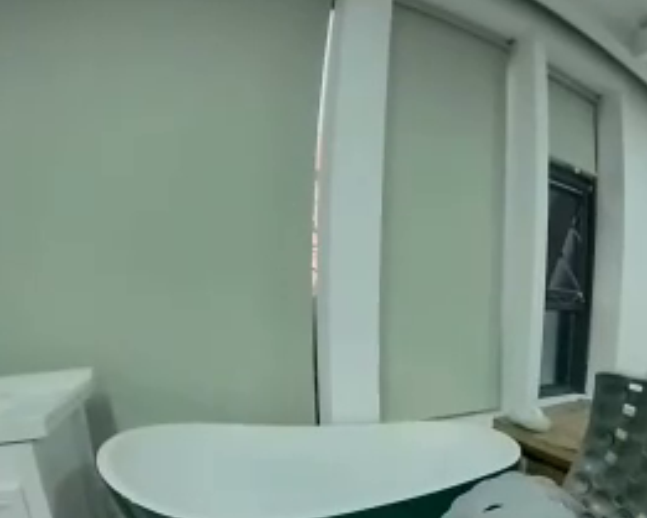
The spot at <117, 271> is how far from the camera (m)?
Depth: 1.418 m.
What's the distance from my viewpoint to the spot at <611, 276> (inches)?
About 80.9 in from the camera.
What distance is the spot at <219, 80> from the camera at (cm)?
Close to 159.4 cm.
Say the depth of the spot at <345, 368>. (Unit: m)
About 1.441 m.
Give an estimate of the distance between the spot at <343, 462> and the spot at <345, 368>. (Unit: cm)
The distance is about 36.7 cm.
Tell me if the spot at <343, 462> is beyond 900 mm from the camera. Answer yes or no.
yes
